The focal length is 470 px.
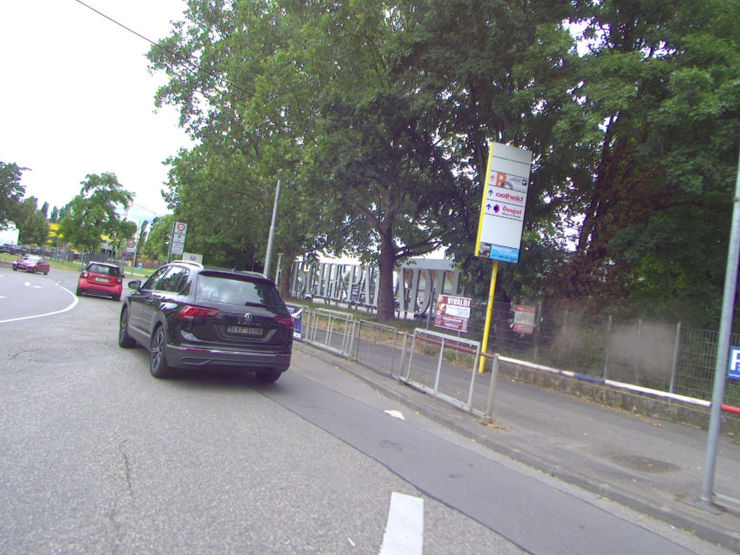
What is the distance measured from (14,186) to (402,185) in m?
49.3

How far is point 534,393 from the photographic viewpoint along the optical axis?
9148 mm

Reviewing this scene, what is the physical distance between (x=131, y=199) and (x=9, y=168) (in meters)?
20.4

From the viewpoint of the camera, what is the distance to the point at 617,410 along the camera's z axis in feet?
27.8

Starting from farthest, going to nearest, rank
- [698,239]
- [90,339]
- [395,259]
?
[395,259]
[698,239]
[90,339]

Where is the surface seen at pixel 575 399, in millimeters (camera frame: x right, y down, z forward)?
(4028, 2295, 9146)

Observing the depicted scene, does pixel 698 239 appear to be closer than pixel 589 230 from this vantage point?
Yes

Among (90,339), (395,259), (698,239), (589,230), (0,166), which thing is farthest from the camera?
(0,166)

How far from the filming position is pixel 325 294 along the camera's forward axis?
93.2 feet

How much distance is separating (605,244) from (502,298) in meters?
2.91

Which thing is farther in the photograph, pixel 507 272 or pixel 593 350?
pixel 507 272

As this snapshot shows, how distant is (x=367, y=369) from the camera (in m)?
10.0

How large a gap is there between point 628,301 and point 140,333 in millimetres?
11228

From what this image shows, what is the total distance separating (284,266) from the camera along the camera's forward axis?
30.7 metres

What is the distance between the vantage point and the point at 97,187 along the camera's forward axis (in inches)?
2516

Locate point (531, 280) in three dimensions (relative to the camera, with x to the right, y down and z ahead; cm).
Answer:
(512, 7, 1492)

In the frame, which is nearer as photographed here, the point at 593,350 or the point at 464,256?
the point at 593,350

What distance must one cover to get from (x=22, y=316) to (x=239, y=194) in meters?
18.4

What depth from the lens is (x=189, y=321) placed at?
584 centimetres

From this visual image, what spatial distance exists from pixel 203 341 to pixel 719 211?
11.4 m

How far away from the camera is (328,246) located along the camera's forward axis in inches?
1284

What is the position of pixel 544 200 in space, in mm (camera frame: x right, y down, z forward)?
(5820, -2463, 15702)

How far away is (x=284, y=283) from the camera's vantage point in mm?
30525
